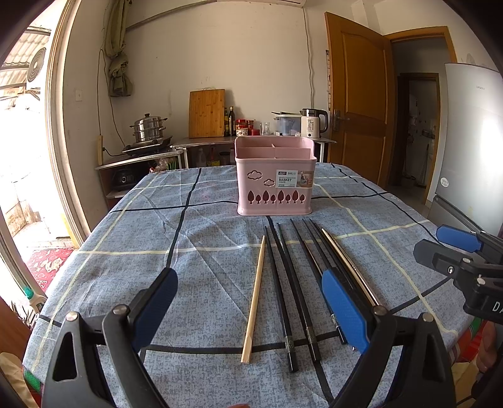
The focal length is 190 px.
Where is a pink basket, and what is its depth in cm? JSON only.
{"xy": [275, 166], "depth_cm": 32.2}
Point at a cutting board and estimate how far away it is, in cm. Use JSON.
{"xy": [207, 105], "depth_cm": 141.2}
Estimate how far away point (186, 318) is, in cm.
17.3
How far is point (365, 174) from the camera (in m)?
1.57
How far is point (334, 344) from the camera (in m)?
0.14
